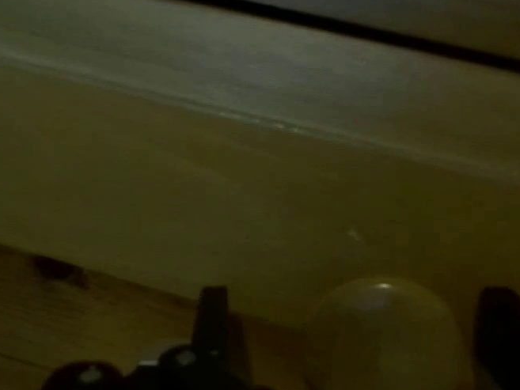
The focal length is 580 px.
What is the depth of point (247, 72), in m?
0.152
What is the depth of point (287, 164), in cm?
15.7
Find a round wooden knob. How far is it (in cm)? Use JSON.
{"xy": [385, 357], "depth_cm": 16.8}
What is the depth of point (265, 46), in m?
0.150
